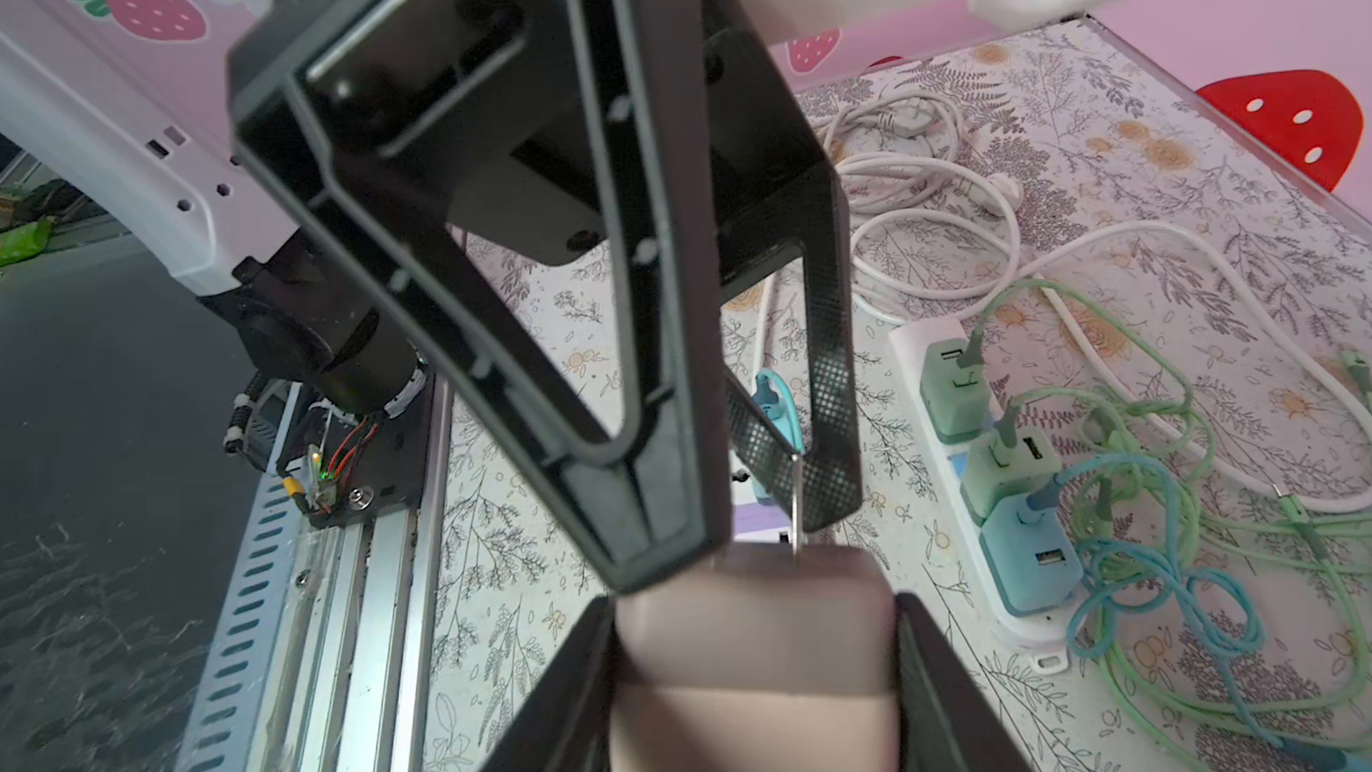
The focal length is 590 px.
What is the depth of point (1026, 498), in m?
0.283
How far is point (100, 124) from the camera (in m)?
0.257
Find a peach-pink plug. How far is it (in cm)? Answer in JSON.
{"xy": [747, 696], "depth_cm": 8.1}
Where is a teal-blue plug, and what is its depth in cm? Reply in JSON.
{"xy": [1029, 552], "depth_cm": 27.1}
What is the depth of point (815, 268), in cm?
14.4
